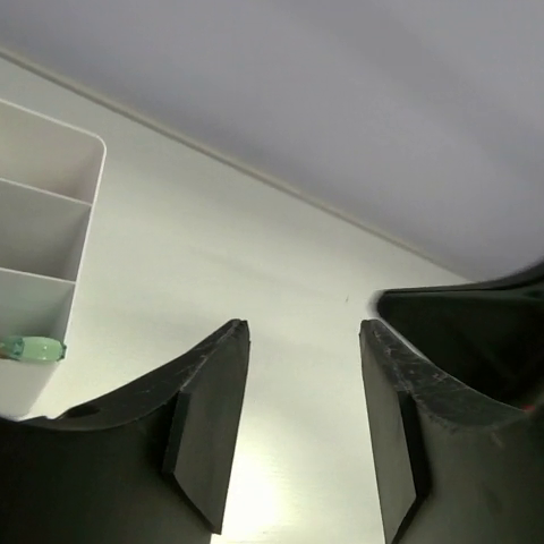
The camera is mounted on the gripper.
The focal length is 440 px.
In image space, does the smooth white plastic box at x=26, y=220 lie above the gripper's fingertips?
Yes

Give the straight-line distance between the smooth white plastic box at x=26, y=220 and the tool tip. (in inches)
9.3 in

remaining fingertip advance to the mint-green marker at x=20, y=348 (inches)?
1.5 in

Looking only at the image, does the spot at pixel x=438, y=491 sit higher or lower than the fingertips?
Lower

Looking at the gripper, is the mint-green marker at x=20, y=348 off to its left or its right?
Left

